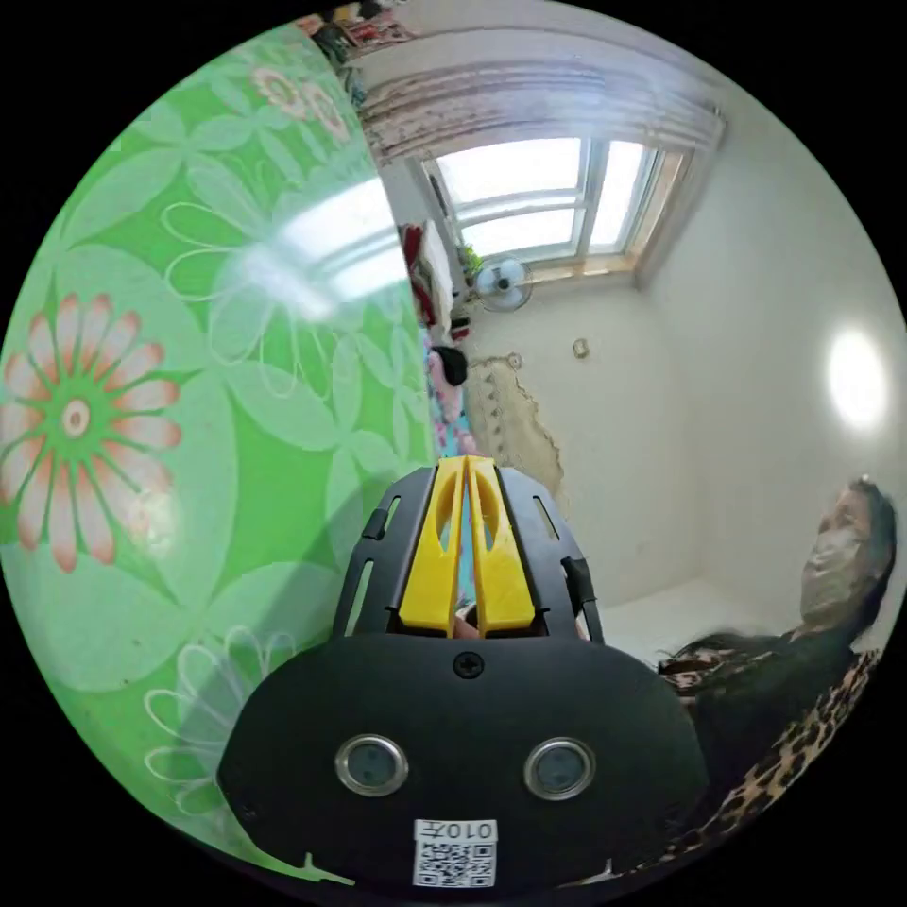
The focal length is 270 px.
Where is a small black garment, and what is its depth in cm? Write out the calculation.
Location: (454, 364)
Opposite edges: (446, 347), (462, 383)
Apparent size = sqrt((462 - 446)^2 + (383 - 347)^2) = 39 px
Actual size: about 26.7 cm
Depth = focal length * actual size / apparent size = 270 * 26.7 / 39 = 184.8 cm
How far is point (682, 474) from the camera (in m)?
2.387
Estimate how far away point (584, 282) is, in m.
2.610
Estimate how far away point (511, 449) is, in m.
2.414
